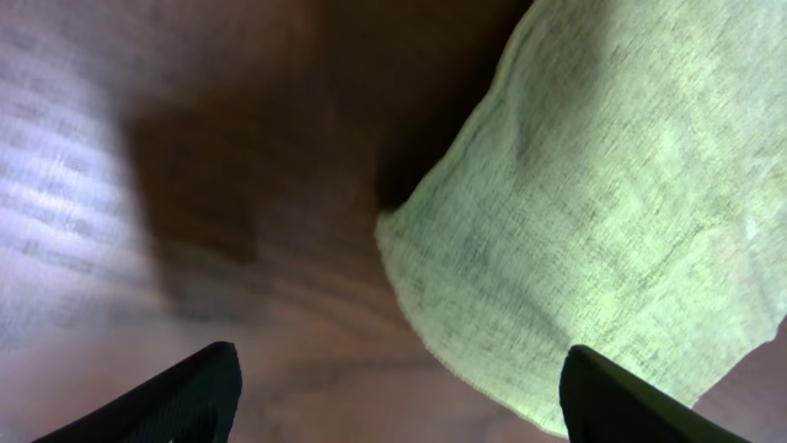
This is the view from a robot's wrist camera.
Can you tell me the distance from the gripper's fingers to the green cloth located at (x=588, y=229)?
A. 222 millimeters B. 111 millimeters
B. 111 millimeters
